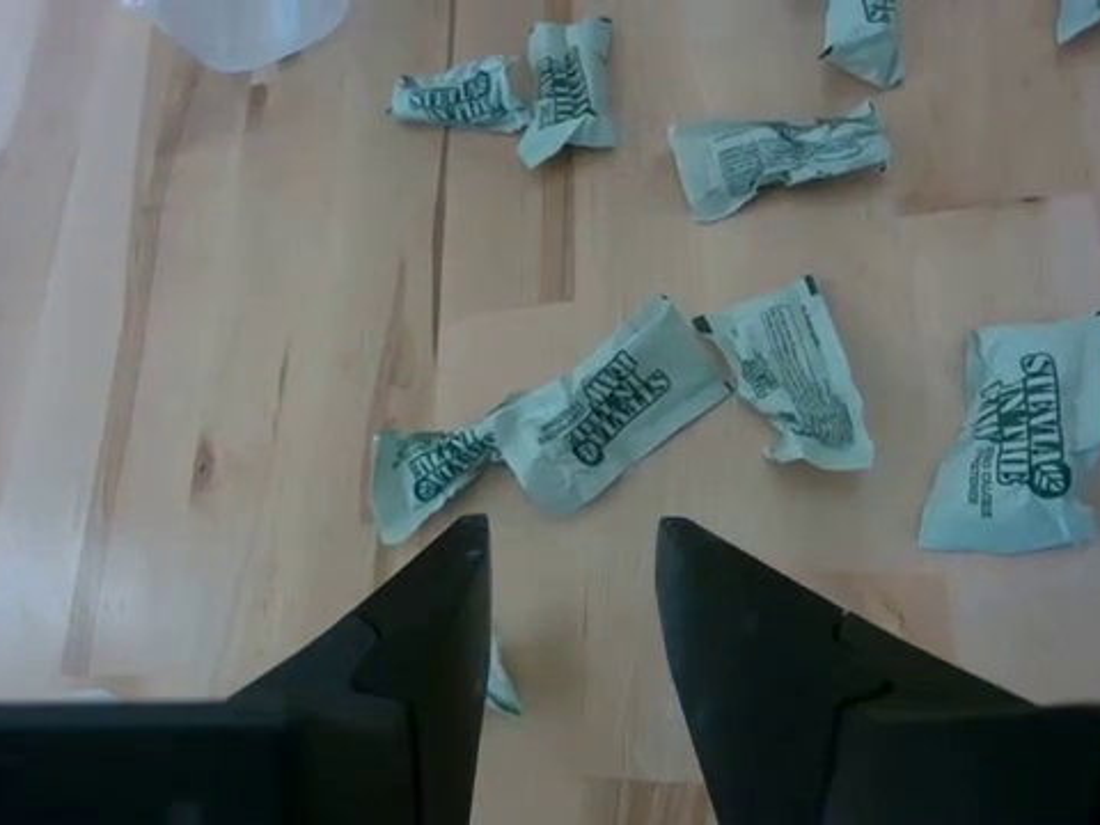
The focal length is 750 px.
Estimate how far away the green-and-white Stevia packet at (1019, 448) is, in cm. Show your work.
Real span ≈ 5.3 cm
Opposite edges: (1004, 553), (1037, 324)
Span in the image = √((1037 − 1004)² + (553 − 324)²) = 231 px
Depth = focal length × real span ÷ span in the image = 750 × 5.3 ÷ 231 = 17.2 cm
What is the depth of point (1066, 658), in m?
0.16
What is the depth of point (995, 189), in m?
0.19
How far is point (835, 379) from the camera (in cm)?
18.0
